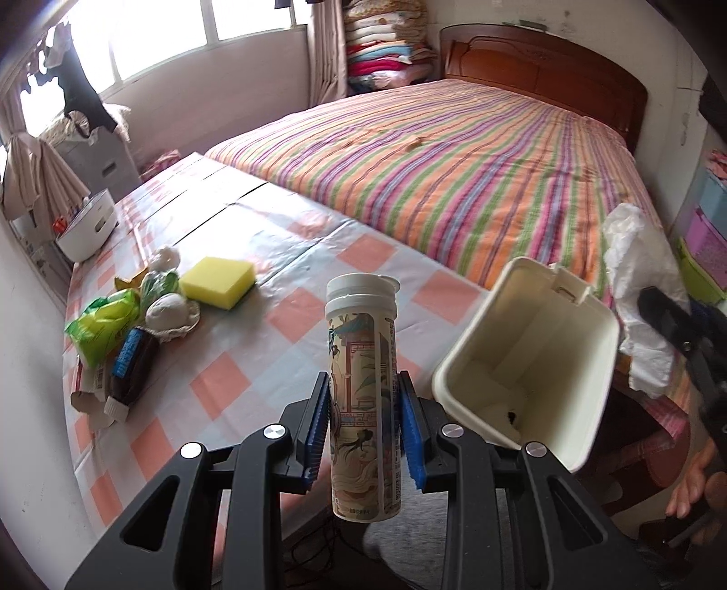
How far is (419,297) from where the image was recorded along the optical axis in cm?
28.5

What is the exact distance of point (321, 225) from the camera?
0.380 metres

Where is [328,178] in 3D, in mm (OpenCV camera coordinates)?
(-68, -254, 503)

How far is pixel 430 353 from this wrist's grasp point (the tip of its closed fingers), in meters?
0.130

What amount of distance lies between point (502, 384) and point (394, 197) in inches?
14.99

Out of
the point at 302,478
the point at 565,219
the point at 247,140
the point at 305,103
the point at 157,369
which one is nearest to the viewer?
the point at 302,478

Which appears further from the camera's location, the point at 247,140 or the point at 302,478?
the point at 247,140

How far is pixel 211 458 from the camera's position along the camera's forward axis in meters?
0.067

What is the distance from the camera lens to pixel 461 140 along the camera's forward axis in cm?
57.4

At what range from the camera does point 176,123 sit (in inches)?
51.83

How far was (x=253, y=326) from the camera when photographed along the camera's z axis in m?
0.283

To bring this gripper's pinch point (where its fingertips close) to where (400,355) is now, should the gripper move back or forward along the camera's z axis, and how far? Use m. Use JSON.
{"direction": "forward", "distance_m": 0.117}

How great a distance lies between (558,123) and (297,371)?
1.510m

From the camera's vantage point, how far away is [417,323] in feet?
0.873

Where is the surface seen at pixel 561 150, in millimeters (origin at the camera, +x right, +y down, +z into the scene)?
(598, -475, 579)

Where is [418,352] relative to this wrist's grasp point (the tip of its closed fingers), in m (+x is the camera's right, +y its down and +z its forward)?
(0.050, 0.006, 0.116)

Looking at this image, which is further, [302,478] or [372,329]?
[372,329]

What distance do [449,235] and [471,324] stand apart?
0.597ft

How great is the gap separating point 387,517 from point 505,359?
0.400 meters

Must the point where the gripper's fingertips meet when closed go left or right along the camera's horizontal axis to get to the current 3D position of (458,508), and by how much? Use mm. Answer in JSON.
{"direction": "right", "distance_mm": 22}

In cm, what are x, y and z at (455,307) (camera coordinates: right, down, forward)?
(9.4, 0.0, 27.3)

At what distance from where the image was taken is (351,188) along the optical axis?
18.69 inches

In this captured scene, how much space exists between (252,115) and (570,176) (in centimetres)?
227.2

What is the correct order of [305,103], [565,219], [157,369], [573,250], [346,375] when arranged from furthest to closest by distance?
1. [305,103]
2. [565,219]
3. [573,250]
4. [157,369]
5. [346,375]

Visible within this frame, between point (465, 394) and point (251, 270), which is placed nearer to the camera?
point (251, 270)

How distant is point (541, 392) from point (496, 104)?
131.6cm

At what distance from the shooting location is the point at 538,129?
0.729 metres
